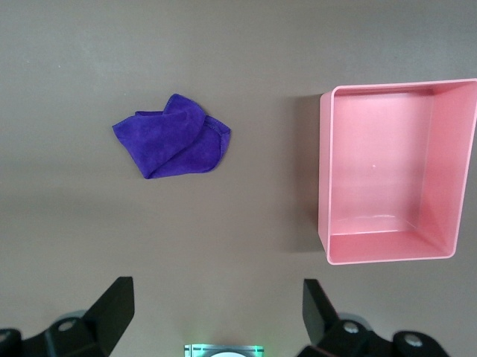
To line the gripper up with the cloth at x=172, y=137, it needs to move 112mm to the left.
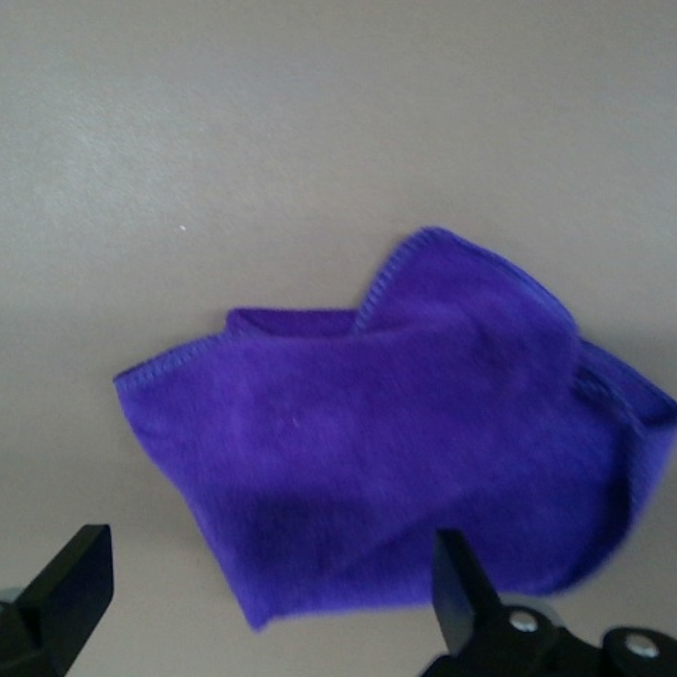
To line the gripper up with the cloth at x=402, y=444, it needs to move 43mm to the right.
